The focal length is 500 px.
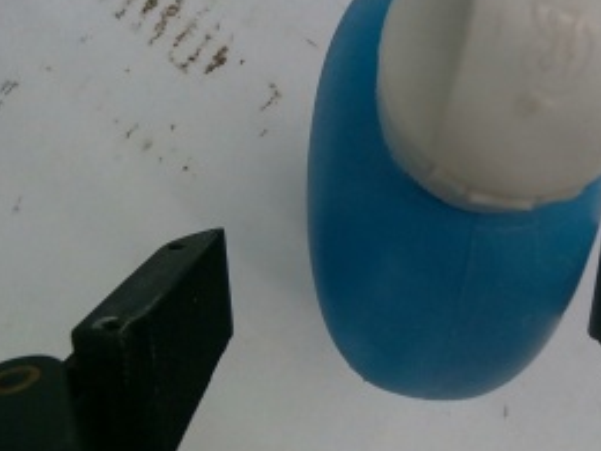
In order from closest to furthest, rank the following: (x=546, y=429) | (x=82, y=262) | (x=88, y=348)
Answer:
(x=88, y=348), (x=546, y=429), (x=82, y=262)

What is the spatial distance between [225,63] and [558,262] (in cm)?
21.3

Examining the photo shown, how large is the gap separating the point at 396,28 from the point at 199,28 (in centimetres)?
22.4

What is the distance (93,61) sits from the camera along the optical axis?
26.4cm

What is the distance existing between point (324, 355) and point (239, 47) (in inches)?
6.17

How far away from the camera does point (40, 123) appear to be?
263 mm

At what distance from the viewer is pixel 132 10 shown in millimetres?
265

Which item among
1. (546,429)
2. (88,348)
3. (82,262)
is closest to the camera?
(88,348)

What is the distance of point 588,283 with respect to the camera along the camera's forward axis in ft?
0.746

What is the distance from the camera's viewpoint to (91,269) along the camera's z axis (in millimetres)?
253

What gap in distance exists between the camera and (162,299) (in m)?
0.076

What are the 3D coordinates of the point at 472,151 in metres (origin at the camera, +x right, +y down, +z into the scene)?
(0.019, -0.008, 0.054)

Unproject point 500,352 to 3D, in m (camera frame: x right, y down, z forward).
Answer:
(0.036, 0.023, 0.086)

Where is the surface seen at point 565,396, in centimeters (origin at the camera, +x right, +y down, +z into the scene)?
(12.5, 8.1, 22.3)

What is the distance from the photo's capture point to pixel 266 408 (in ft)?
0.780

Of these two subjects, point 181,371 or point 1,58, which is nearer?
point 181,371

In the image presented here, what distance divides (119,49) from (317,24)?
0.100m

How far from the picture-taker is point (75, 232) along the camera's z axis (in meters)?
0.256

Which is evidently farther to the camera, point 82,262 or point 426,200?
point 82,262

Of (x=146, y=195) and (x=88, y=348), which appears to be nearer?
(x=88, y=348)

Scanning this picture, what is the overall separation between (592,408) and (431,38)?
0.234 metres

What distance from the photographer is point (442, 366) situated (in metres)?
0.088

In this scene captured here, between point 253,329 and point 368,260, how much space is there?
0.556 ft
